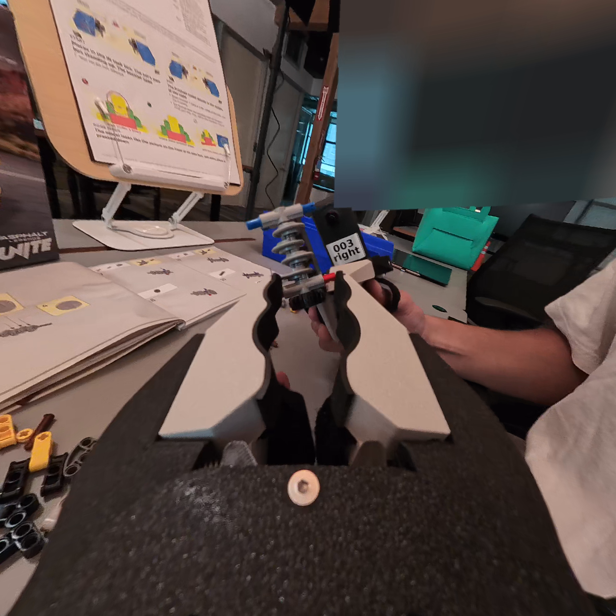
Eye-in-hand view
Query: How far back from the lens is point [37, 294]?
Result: 0.282 m
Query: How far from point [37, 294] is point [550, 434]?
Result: 0.536 m
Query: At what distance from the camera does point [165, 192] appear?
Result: 3.248 m
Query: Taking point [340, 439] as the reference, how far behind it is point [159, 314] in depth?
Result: 0.080 m
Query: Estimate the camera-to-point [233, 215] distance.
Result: 4.125 m
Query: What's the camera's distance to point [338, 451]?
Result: 0.207 m
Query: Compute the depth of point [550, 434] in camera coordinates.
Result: 0.238 m
